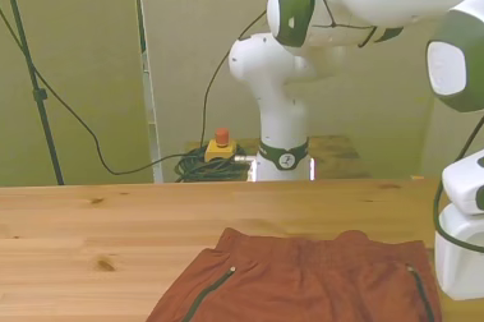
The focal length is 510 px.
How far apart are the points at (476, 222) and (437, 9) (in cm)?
30.9
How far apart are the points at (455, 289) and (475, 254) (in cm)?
3.3
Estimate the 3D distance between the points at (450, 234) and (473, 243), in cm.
2.1
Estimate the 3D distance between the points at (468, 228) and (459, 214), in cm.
1.2
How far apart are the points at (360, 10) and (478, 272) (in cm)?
35.2
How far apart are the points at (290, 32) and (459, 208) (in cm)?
44.5
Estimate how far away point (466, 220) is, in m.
0.377
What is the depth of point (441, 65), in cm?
42.2
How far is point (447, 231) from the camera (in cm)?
38.7
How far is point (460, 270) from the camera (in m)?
0.399
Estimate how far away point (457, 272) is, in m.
0.400
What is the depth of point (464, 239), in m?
0.387
